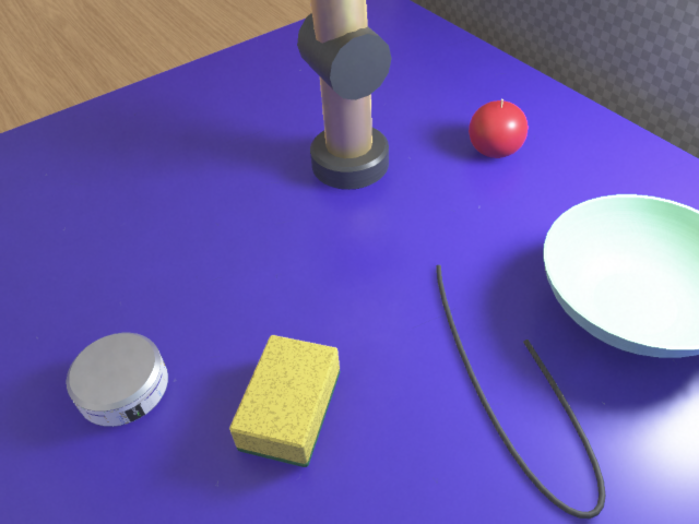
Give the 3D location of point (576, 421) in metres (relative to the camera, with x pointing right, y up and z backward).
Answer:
(0.197, -0.139, -0.570)

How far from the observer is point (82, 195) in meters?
0.819

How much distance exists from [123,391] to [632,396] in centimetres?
45.4

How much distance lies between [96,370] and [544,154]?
1.901 ft

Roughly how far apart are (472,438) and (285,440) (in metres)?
0.163

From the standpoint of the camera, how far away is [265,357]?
59.2cm

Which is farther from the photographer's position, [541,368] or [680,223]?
[680,223]

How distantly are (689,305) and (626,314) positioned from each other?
0.064 meters

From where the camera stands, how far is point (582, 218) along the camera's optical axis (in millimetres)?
683

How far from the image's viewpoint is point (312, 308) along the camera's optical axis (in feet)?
2.223

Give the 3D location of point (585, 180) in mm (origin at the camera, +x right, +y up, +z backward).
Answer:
(285, 98, -791)

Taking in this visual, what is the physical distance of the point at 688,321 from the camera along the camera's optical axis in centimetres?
63.5

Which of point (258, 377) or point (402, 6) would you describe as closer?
point (258, 377)

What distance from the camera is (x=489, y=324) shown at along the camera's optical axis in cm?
65.2

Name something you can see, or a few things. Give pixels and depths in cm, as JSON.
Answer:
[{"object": "sponge", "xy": [286, 401], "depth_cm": 56.0}, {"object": "can", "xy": [117, 379], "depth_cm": 58.8}, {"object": "bowl", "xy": [629, 272], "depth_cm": 68.4}]

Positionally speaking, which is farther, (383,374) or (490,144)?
(490,144)

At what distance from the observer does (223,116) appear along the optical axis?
92.2 cm

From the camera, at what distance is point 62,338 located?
667 millimetres
